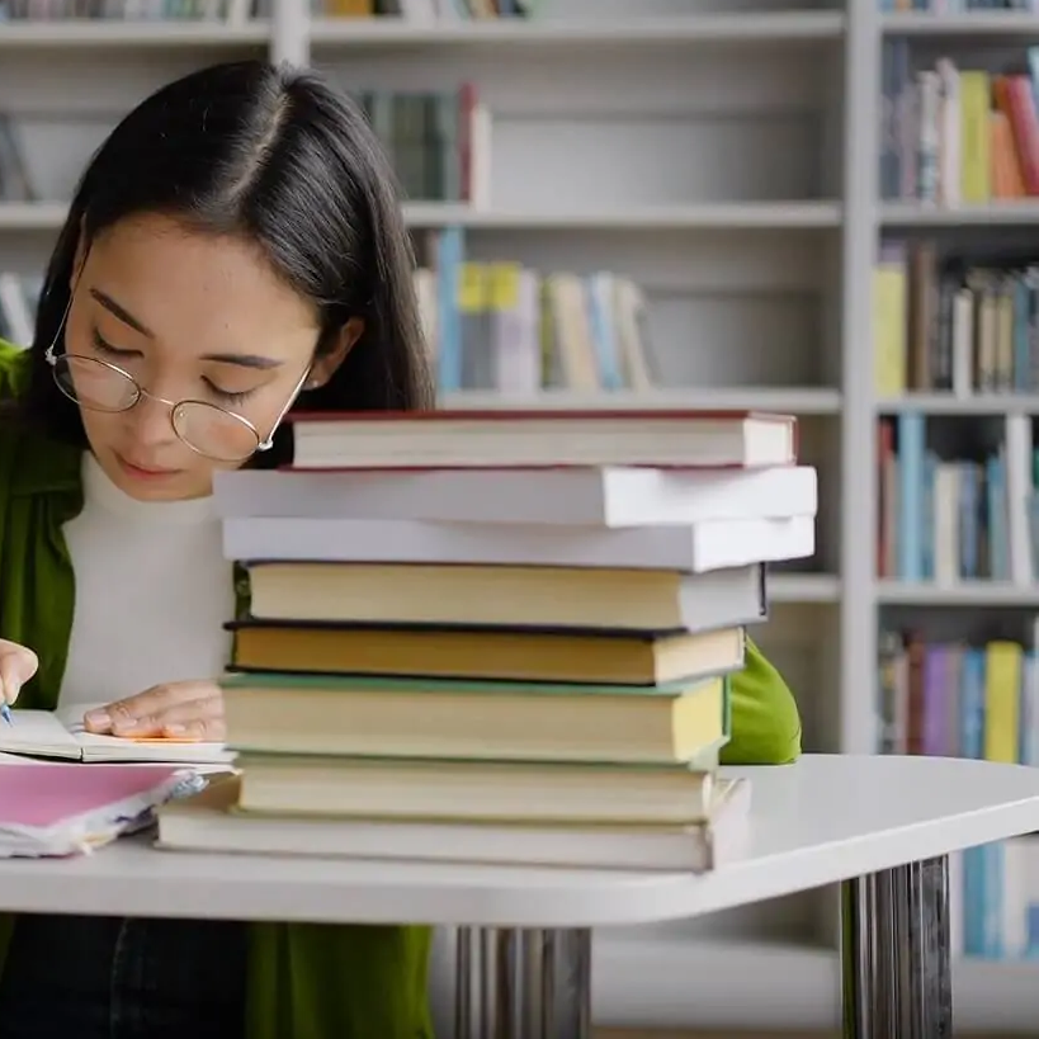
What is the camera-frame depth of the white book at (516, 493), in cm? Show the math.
Edges: (214, 500), (817, 497)
Actual span across the line of sight: about 36.0 cm
Span in the image = sqrt((817 - 214)^2 + (500 - 497)^2) = 603 px
Focal length: about 3660 px
Depth = focal length * actual span / span in the image = 3660 * 36.0 / 603 = 218.5 cm
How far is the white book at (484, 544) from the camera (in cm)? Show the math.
Edges: (222, 544), (813, 544)
Actual span across the line of sight: about 35.4 cm
Span in the image = 813 - 222 = 591 px
Depth = focal length * actual span / span in the image = 3660 * 35.4 / 591 = 219.2 cm
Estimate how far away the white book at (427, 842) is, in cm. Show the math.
Edges: (156, 819), (747, 827)
Actual span across the line of sight: about 35.1 cm
Span in the image = sqrt((747 - 156)^2 + (827 - 819)^2) = 591 px
Depth = focal length * actual span / span in the image = 3660 * 35.1 / 591 = 217.4 cm
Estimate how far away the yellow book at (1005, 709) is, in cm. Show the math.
Edges: (1004, 640), (1001, 762)
Actual span across the line of sight: about 16.2 cm
Span in the image = sqrt((1004 - 1001)^2 + (762 - 640)^2) = 122 px
Depth = focal length * actual span / span in the image = 3660 * 16.2 / 122 = 486.0 cm
